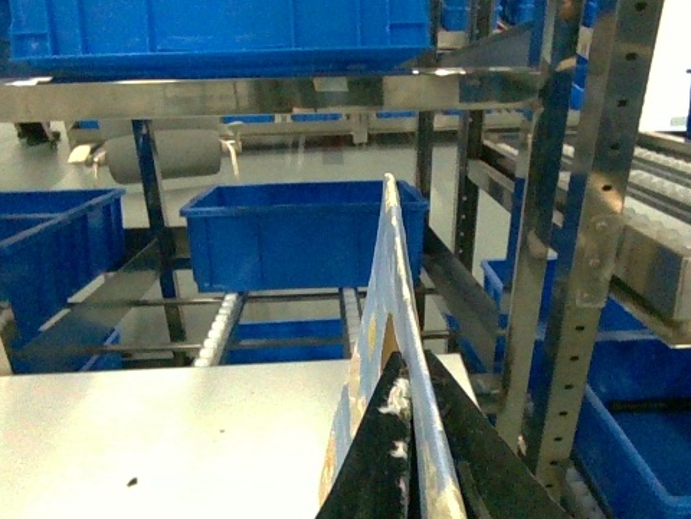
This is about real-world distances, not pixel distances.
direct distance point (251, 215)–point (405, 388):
99.6 cm
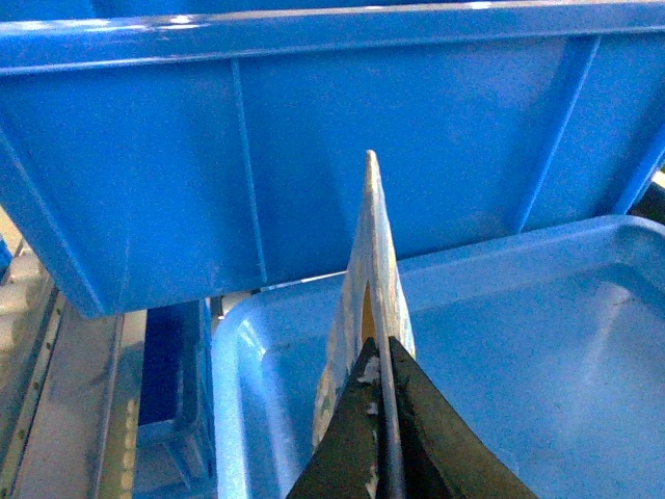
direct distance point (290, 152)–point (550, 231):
20.7 cm
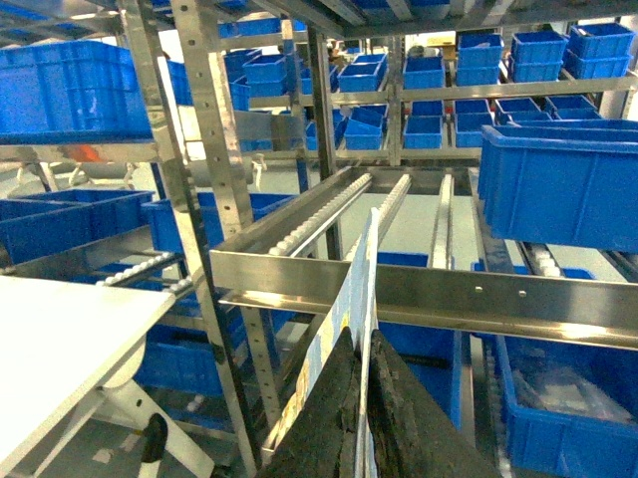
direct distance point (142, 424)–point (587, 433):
95.3 cm
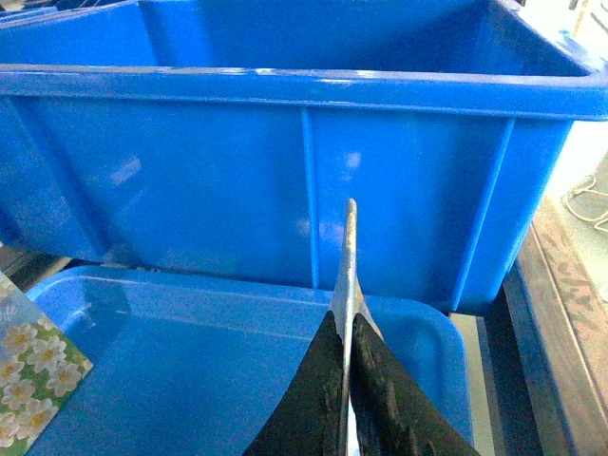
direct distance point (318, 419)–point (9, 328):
23.2 cm
